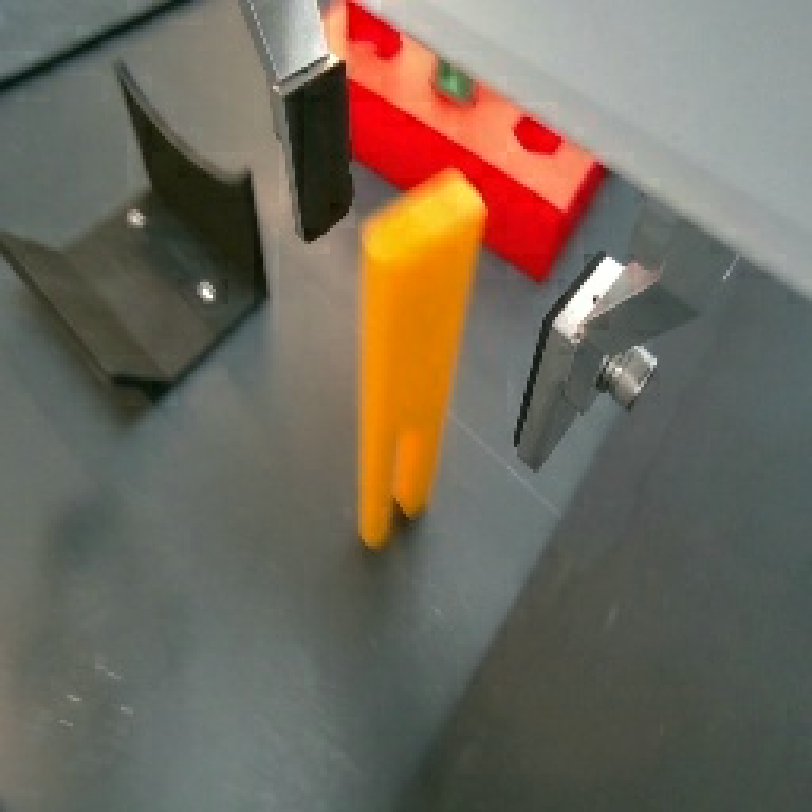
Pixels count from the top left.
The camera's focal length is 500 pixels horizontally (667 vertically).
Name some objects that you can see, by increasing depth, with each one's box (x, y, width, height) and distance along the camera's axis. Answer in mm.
orange plastic block: [358, 171, 130, 378], 142 mm
black curved bracket: [0, 67, 266, 326], 313 mm
red block with holes: [327, 0, 276, 279], 317 mm
green peg: [435, 57, 41, 48], 349 mm

